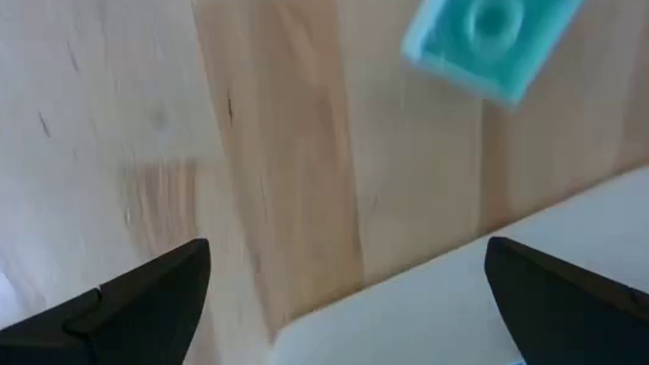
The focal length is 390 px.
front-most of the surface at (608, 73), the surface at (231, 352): surface at (608, 73)
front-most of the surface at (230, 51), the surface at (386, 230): surface at (230, 51)
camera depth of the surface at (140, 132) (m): 0.131
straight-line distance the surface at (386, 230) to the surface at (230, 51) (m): 0.082
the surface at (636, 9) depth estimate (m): 0.117
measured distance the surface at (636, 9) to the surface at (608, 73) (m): 0.019
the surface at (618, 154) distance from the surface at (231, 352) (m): 0.168
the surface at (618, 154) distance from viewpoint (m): 0.135
